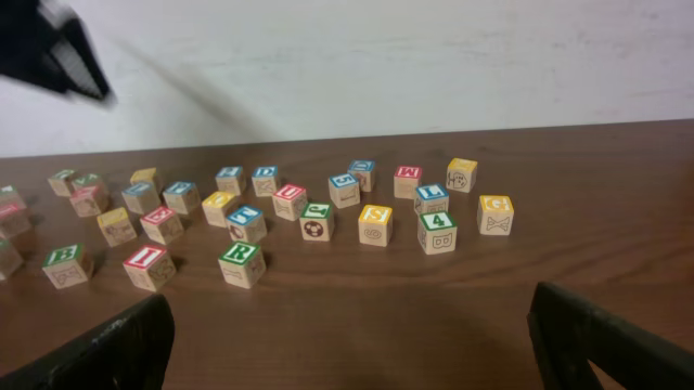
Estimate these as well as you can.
If a divider were set up midway between the block located at (150, 267) and the cube located at (437, 228), which compartment would the block located at (150, 267) end up in, from the camera's view: right or left?
Answer: Left
From the camera's perspective, is 'to the right of the block located at (150, 267)' a wrong description of where the cube located at (437, 228) is?
Answer: No
